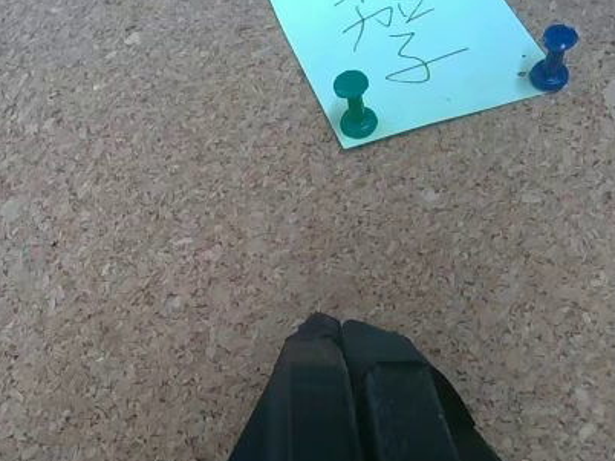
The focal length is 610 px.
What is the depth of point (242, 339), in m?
0.109
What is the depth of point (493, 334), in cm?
10.4
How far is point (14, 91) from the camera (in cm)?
14.5
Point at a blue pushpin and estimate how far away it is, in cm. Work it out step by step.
Location: (551, 57)
Edges: (543, 91), (567, 26)
Span in the image = √((567 − 543)² + (91 − 26)²) = 69 px
Real span ≈ 1.3 cm
Distance from the camera = focal length × real span ÷ span in the image = 610 × 1.3 ÷ 69 = 11.5 cm
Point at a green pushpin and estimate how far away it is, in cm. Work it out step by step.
Location: (357, 103)
Edges: (350, 71), (361, 138)
Span in the image = √((361 − 350)² + (138 − 71)²) = 68 px
Real span ≈ 1.4 cm
Distance from the camera = focal length × real span ÷ span in the image = 610 × 1.4 ÷ 68 = 12.6 cm
